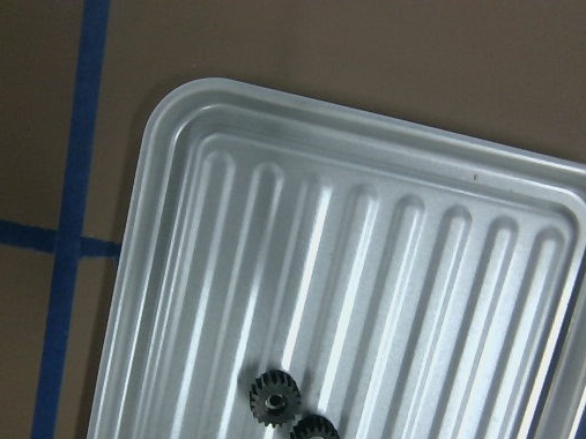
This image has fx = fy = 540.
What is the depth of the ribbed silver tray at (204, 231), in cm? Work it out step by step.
Actual size: about 20.5 cm
Edge pixels: (110, 309), (577, 426)
Apparent size = sqrt((577 - 110)^2 + (426 - 309)^2) = 481 px
Depth = focal length * actual size / apparent size = 540 * 20.5 / 481 = 23.0 cm
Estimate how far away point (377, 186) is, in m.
0.221
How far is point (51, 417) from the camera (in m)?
0.236
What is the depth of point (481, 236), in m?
0.225
